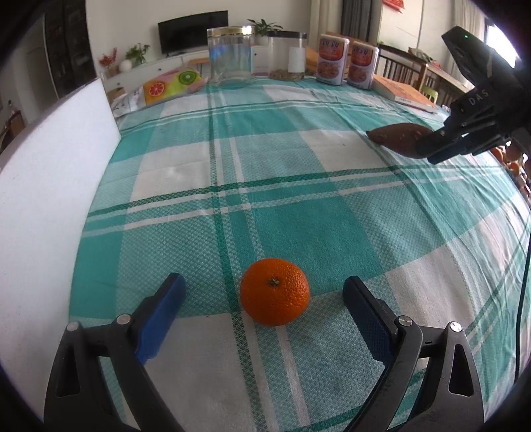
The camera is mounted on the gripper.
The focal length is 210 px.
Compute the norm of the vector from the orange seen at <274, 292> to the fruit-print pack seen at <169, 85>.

Roughly 379 mm.

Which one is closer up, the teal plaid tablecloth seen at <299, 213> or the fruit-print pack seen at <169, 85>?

It looks like the teal plaid tablecloth is nearer.

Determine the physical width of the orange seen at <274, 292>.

It's about 33 mm across.

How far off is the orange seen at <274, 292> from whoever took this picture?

Around 86 mm.

